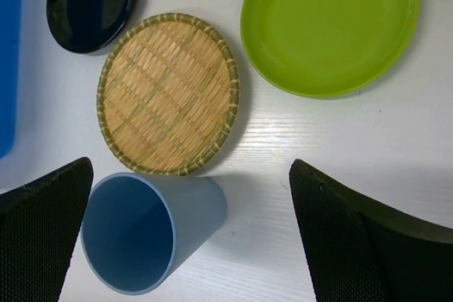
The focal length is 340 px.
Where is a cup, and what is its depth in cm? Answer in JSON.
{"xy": [145, 223], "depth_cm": 31.6}
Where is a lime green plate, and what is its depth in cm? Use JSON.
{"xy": [330, 11], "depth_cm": 30.6}
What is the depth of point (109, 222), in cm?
27.9
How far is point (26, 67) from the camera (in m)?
0.49
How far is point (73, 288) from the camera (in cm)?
42.7
